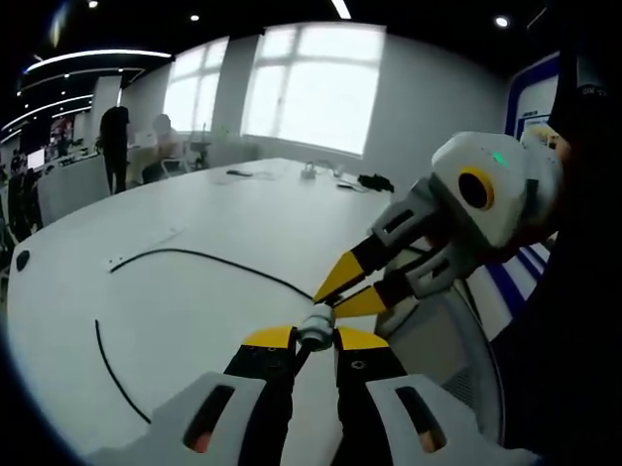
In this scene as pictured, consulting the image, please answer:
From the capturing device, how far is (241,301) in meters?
0.377

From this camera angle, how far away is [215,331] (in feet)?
0.988

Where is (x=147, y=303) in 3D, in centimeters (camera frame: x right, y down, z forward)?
(-31.8, 13.7, 30.0)

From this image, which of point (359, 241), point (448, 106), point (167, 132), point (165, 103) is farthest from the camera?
point (165, 103)

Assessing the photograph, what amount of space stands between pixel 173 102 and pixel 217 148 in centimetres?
346.5

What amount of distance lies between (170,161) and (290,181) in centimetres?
216.7

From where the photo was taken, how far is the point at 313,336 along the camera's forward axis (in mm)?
105

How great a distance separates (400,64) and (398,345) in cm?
264.5

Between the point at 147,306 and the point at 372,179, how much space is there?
1.678 metres

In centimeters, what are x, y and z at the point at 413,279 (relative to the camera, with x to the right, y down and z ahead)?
(7.2, 3.3, 13.4)

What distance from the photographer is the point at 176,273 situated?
399 mm

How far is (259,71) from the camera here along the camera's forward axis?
2.377 meters

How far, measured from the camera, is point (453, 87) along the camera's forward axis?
1.488 m

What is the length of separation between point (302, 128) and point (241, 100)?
1.196 m

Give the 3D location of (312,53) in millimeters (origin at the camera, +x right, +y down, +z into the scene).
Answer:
(15, -2351, 2000)

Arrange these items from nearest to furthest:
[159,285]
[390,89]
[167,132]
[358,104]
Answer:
[159,285] → [390,89] → [358,104] → [167,132]

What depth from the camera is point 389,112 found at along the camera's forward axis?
194.9cm

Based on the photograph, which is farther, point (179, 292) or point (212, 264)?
point (212, 264)

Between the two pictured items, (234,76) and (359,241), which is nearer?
(359,241)

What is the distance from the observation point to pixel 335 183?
1.454 m

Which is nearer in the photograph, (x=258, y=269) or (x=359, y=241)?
(x=258, y=269)

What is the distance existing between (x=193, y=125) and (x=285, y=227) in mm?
3868

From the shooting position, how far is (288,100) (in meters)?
2.399
